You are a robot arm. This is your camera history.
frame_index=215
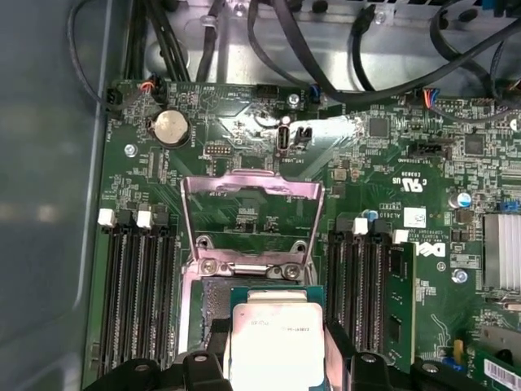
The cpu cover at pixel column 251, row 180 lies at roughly 5.3 in from the camera.
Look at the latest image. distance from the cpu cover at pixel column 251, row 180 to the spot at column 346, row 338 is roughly 2.9 in
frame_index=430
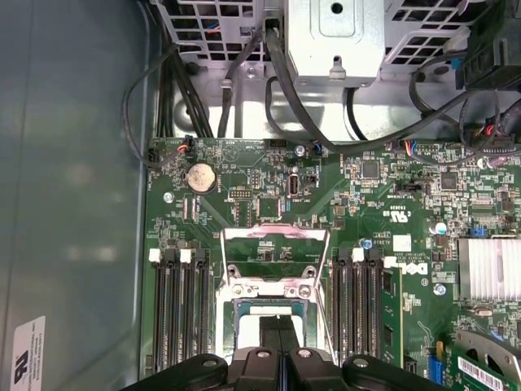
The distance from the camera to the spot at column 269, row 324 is 5.8 in.
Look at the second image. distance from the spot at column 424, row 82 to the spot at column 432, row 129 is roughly 1.6 in
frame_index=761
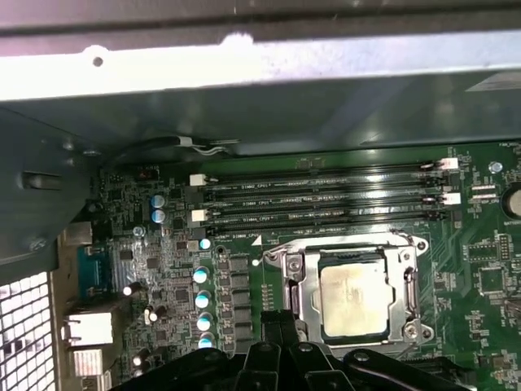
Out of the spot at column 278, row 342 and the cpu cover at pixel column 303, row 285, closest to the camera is the spot at column 278, row 342.
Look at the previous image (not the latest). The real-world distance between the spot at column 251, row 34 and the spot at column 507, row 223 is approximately 8.9 in.
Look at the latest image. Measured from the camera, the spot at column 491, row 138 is 7.9 in away.
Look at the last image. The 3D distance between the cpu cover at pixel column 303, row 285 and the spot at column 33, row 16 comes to 7.0 in.
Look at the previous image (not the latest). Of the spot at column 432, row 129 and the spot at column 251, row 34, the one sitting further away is the spot at column 432, row 129.
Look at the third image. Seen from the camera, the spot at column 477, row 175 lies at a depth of 8.1 in.
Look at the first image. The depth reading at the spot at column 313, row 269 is 7.2 in.
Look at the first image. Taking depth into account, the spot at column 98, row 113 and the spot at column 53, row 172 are 2.1 in apart.
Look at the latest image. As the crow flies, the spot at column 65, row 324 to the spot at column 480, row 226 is 9.9 in.
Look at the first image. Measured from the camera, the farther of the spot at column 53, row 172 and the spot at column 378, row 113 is the spot at column 378, row 113.
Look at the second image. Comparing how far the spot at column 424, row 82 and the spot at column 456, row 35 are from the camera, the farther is the spot at column 424, row 82.
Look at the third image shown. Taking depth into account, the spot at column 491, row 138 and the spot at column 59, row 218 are 9.6 in apart.
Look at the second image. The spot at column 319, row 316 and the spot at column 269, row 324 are 3.5 in apart.
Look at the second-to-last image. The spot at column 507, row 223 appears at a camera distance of 9.2 in.
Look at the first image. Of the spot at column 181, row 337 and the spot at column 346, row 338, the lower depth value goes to the spot at column 346, row 338.
